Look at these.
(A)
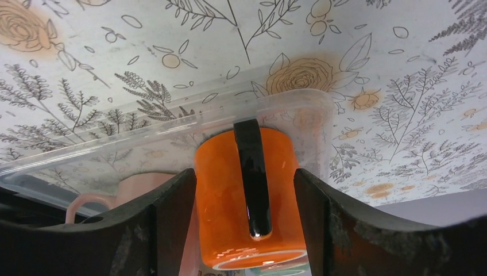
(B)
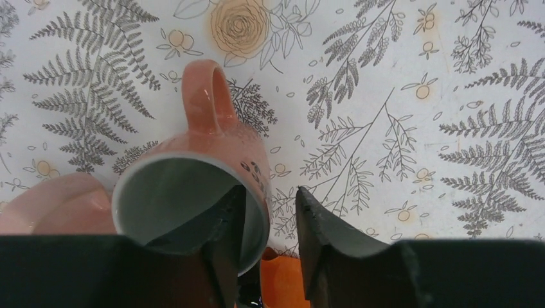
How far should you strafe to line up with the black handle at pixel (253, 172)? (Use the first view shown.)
right 0.5cm
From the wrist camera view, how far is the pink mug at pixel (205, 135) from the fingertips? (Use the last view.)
4.6cm
